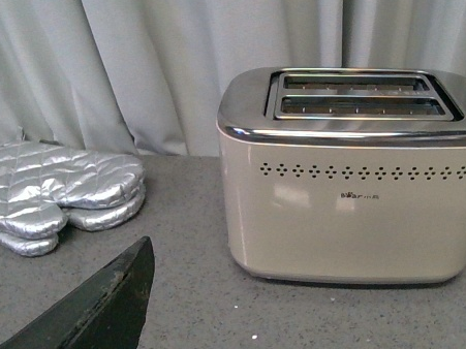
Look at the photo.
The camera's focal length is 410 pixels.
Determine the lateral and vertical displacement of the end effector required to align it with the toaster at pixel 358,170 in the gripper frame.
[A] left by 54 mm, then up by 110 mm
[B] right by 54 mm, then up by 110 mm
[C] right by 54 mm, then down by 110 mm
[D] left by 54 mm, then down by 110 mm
C
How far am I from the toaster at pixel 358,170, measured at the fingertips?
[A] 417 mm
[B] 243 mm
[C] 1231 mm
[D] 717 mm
B
